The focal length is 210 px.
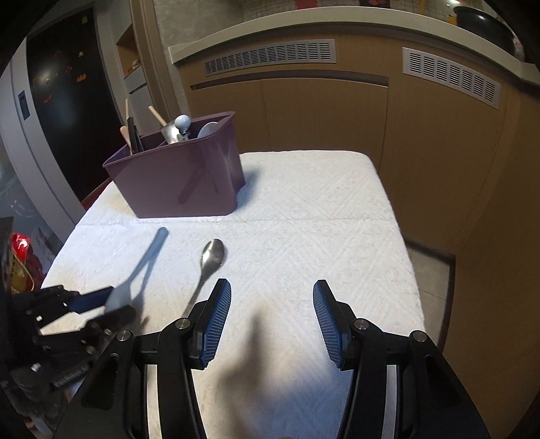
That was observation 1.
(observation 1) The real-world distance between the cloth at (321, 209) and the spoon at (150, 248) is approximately 217 millimetres.
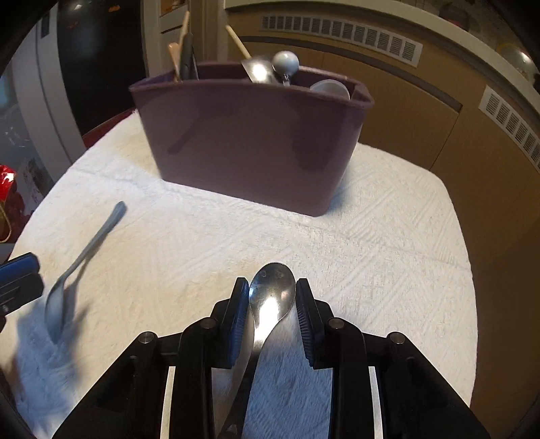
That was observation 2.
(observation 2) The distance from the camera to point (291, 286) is 121 millimetres.
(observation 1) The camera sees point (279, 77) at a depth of 565 millimetres.
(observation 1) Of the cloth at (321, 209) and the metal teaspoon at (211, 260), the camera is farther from the cloth.
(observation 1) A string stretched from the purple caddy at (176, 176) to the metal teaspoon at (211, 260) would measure 104 millimetres.
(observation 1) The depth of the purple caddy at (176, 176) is 213 millimetres.
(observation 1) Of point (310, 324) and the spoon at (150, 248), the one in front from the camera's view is point (310, 324).
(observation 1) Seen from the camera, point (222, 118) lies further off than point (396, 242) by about 40 millimetres.
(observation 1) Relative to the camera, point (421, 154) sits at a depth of 466 millimetres.
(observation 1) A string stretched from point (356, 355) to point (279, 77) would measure 752 millimetres.
